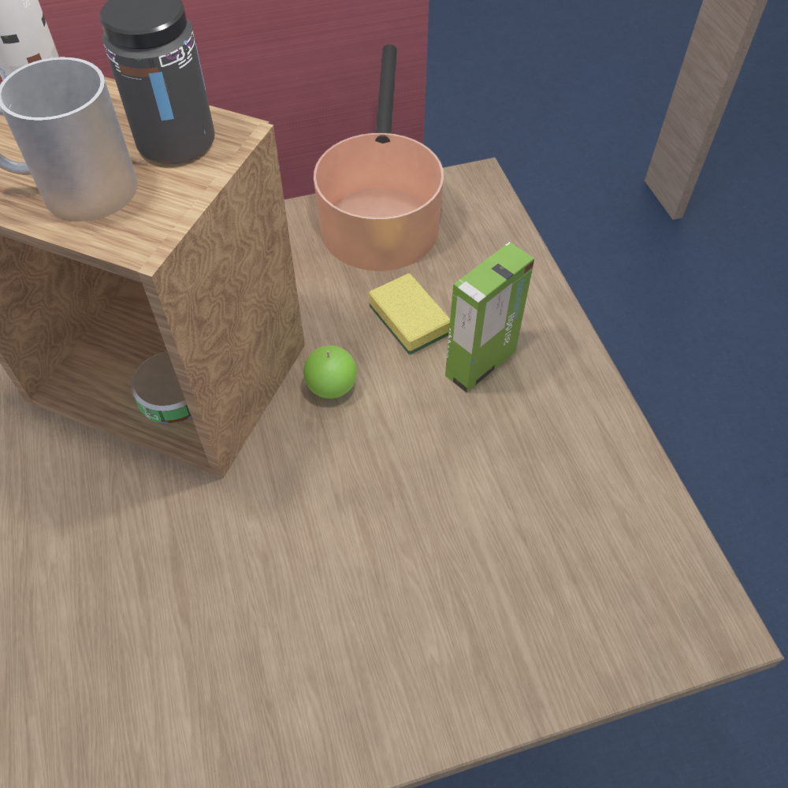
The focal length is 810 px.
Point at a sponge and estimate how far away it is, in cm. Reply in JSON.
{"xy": [409, 313], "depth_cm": 100.3}
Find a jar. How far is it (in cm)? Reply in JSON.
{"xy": [158, 78], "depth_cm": 63.7}
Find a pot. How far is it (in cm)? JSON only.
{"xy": [379, 191], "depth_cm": 116.8}
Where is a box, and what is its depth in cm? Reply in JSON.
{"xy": [487, 315], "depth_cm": 87.1}
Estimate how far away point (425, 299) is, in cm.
101.6
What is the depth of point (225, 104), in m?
1.417
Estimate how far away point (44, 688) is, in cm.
76.9
